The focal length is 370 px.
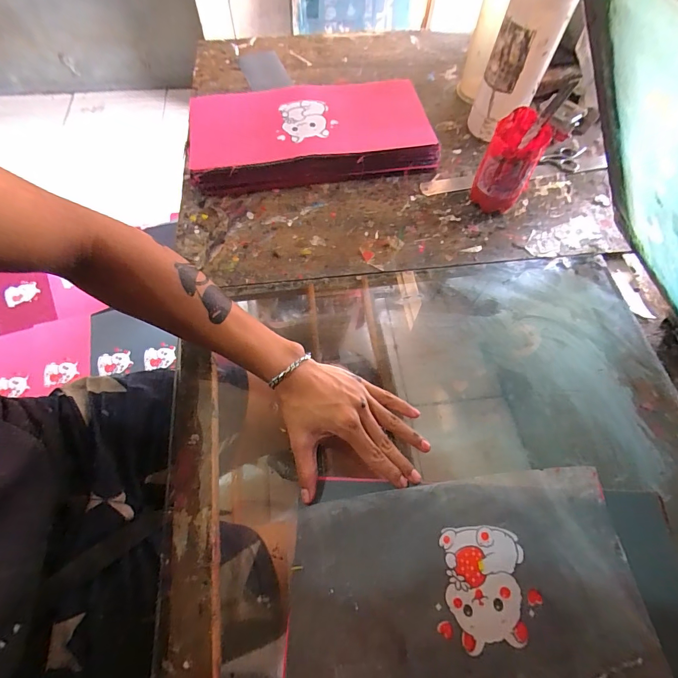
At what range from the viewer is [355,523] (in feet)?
1.141

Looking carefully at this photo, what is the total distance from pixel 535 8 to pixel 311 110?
305 millimetres

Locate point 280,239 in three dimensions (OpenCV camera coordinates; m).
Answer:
(-0.082, -0.138, 0.521)

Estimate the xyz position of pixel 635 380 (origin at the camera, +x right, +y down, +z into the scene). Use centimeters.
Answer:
(34.5, 4.8, 43.6)

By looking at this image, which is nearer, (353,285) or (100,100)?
(353,285)

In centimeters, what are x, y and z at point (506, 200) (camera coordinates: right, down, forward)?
(23.2, -19.1, 51.8)

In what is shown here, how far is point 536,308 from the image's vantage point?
1.566 ft

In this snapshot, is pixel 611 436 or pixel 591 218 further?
pixel 591 218

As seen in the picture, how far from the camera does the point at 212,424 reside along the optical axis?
1.344 ft

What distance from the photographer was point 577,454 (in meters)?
0.405

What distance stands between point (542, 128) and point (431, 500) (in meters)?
0.460

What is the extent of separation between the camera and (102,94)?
1.610 metres

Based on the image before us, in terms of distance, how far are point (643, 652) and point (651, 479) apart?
155 mm

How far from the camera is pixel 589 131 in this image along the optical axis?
61.3 centimetres

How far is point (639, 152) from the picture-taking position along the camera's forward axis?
0.310 meters

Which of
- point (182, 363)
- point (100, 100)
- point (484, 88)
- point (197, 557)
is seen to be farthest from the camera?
point (100, 100)

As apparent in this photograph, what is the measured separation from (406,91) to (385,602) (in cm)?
66.8

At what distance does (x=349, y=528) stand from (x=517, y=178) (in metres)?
0.460

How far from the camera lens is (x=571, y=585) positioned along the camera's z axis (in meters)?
0.339

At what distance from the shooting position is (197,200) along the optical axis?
54.5cm

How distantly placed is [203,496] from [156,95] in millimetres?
1853

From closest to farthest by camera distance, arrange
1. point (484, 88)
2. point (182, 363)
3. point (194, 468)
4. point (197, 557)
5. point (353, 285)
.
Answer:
point (197, 557) → point (194, 468) → point (182, 363) → point (353, 285) → point (484, 88)
